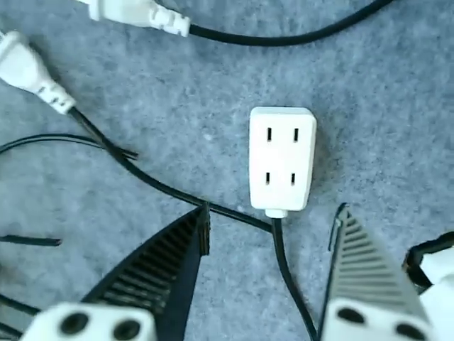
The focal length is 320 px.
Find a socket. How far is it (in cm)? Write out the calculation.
Location: (283, 160)
Endpoints: (249, 161), (313, 161)
Apparent size = 313 - 249 = 64 px
Real size ≈ 3.0 cm
Distance = focal length · real size / apparent size = 320 · 3.0 / 64 = 15.0 cm
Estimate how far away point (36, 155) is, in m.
0.178
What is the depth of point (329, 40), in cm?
14.3
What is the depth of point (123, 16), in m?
0.132
